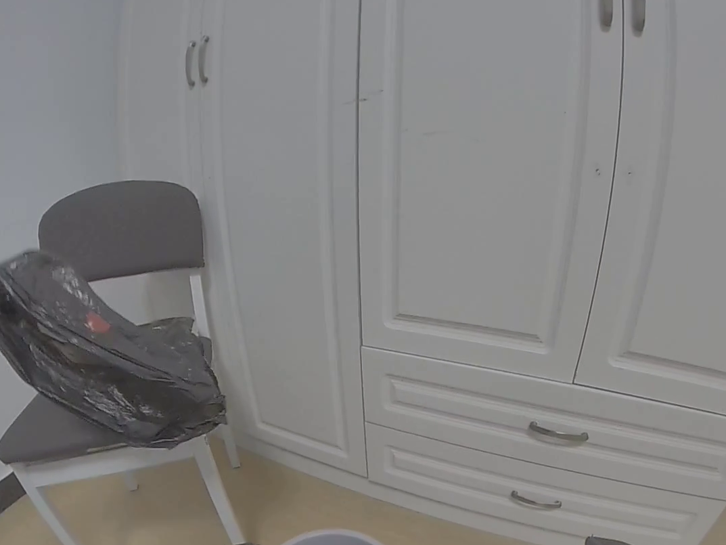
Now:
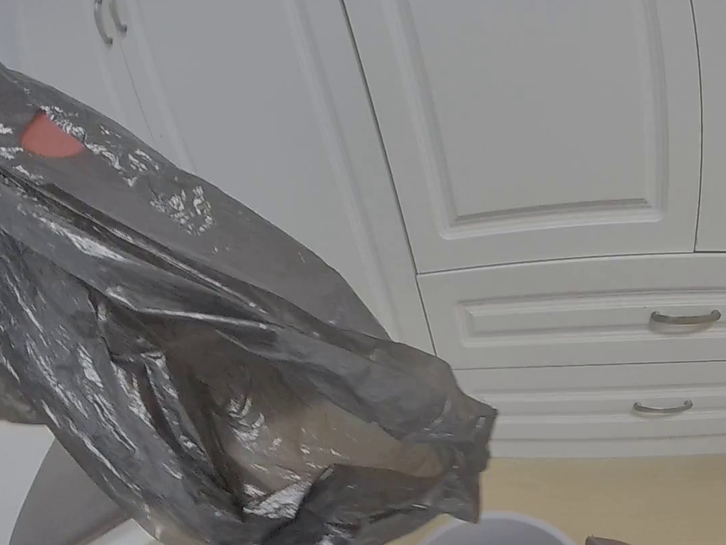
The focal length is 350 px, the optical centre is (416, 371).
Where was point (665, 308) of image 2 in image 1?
[542, 421]
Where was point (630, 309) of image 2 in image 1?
[514, 415]
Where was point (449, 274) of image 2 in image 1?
[384, 352]
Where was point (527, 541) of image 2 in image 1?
out of view
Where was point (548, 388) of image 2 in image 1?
[444, 460]
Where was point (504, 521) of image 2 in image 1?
[362, 543]
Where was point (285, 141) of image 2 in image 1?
[295, 221]
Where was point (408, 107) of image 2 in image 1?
[381, 227]
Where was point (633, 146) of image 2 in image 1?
[534, 295]
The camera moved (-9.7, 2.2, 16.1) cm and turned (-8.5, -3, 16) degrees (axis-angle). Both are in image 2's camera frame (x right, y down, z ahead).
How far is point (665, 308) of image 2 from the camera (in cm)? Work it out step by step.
Match in image 1: (542, 421)
Lens distortion: too large to triangulate
Depth by eye ≈ 44.1 cm
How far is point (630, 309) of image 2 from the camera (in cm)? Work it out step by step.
Match in image 1: (514, 415)
Lens distortion: too large to triangulate
Depth by eye ≈ 45.7 cm
